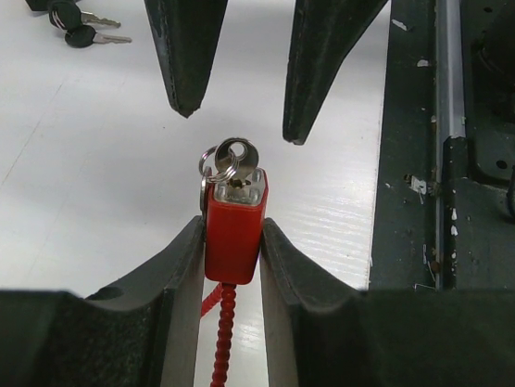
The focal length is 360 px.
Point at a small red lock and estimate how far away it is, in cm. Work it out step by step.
Pixel: (235, 209)
Opposite edges: (233, 283), (237, 180)
Size in the image = √((237 - 233)² + (283 - 180)²) = 103 px
Actual size ≈ 3.4 cm
Depth = focal length × actual size / size in the image = 360 × 3.4 / 103 = 11.9 cm
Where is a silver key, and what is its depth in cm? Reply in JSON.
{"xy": [87, 17], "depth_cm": 29.7}
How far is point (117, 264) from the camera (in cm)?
20.8
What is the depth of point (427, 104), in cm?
27.1
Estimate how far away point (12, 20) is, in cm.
31.1
